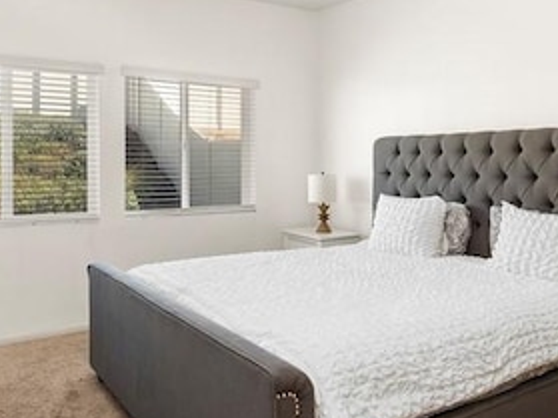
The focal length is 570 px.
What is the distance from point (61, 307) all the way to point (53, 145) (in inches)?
44.6

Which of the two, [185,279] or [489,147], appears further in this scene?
[489,147]

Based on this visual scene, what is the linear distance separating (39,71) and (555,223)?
11.0 feet

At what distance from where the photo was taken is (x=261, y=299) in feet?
8.25

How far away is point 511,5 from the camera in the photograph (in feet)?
11.4

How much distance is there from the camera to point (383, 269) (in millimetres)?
3142

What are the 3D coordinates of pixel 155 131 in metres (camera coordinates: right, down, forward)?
(-0.96, -0.61, 4.44)

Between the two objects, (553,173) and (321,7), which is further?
(321,7)

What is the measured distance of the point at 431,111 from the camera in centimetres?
408

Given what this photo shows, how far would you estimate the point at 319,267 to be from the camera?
3.19 metres

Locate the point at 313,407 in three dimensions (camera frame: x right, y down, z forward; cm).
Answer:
(10, 55, 167)

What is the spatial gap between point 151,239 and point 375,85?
2.14m

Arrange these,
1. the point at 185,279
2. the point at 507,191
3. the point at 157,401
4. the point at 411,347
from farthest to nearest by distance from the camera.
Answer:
the point at 507,191
the point at 185,279
the point at 157,401
the point at 411,347

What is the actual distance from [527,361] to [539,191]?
1.30 metres

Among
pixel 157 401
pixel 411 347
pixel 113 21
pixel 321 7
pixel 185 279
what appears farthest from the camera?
pixel 321 7

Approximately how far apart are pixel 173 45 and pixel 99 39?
57cm

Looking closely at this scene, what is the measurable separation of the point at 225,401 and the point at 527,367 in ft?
3.88

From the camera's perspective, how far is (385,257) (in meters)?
3.51

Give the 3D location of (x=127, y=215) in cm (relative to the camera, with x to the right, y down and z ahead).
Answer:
(-113, 3, 431)

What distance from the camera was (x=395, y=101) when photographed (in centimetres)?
439

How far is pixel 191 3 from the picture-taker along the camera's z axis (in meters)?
4.44

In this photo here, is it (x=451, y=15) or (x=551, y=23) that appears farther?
(x=451, y=15)

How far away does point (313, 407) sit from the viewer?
1.67 meters
